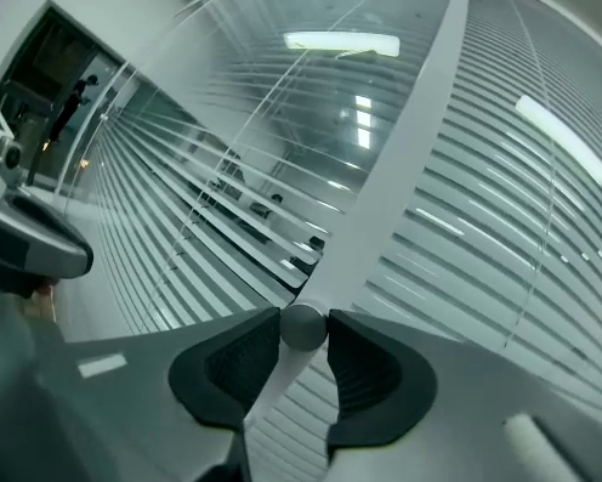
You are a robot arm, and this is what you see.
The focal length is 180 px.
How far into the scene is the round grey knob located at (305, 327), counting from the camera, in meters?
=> Close to 0.110 metres.
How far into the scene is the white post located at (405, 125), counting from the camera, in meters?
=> Close to 0.117 metres.
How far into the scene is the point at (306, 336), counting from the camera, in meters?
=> Close to 0.110 metres.
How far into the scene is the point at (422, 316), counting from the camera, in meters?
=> Close to 0.112 metres.
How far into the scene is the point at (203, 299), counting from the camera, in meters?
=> Close to 0.196 metres.
